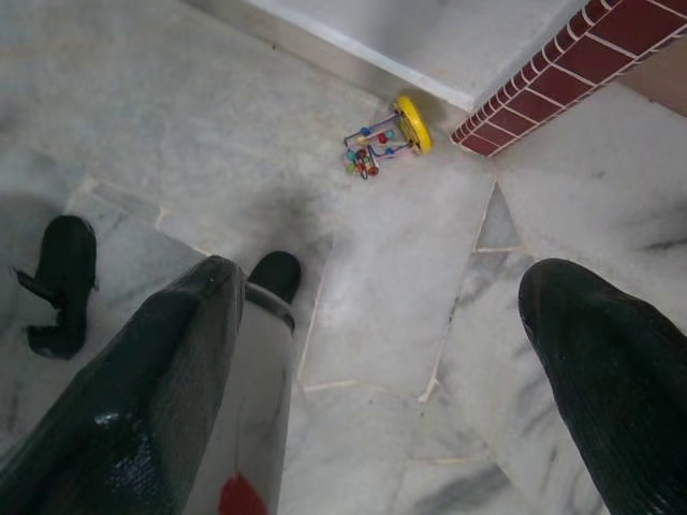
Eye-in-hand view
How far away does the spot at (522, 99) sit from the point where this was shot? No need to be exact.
0.48 m.
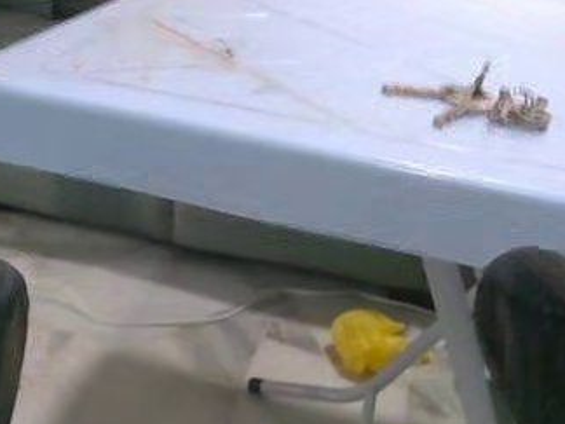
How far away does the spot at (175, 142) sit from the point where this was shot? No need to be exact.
0.34 m.
